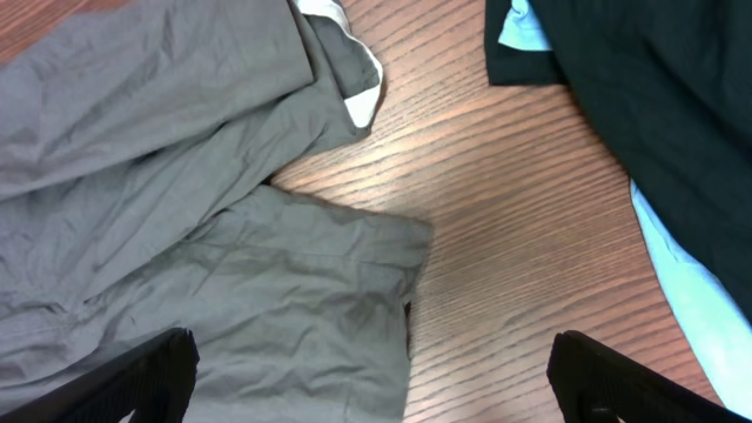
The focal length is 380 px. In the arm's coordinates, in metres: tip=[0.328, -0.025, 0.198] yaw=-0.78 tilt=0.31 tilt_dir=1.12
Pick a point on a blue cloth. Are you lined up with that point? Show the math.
Blue cloth: pixel (713, 323)
Where the gripper would land: (401, 219)
Error right in the image: about 0.223 m
Error up in the image: about -0.068 m
Image right, in the arm's axes = (cos(yaw), sin(yaw)) = (cos(-0.78), sin(-0.78)) = (0.711, -0.703)
Image up, in the arm's axes = (-sin(yaw), cos(yaw)) = (0.703, 0.711)
Move = error right * image right + error up * image up = 0.223 * (0.711, -0.703) + (-0.068) * (0.703, 0.711) = (0.111, -0.205) m
Goal = tip + move = (0.328, -0.025) + (0.111, -0.205) = (0.439, -0.230) m
Distance to move = sqrt(0.111^2 + (-0.205)^2) = 0.233 m
Lined up (within 0.02 m)? 0.233 >= 0.02, so no
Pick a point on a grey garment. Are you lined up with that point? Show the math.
Grey garment: pixel (173, 94)
Where the gripper would land: (401, 219)
Error right in the image: about -0.179 m
Error up in the image: about 0.096 m
Image right, in the arm's axes = (cos(yaw), sin(yaw)) = (cos(-0.78), sin(-0.78)) = (0.711, -0.703)
Image up, in the arm's axes = (-sin(yaw), cos(yaw)) = (0.703, 0.711)
Move = error right * image right + error up * image up = -0.179 * (0.711, -0.703) + 0.096 * (0.703, 0.711) = (-0.060, 0.194) m
Goal = tip + move = (0.328, -0.025) + (-0.060, 0.194) = (0.268, 0.169) m
Distance to move = sqrt((-0.060)^2 + 0.194^2) = 0.203 m
Lined up (within 0.02 m)? 0.203 >= 0.02, so no
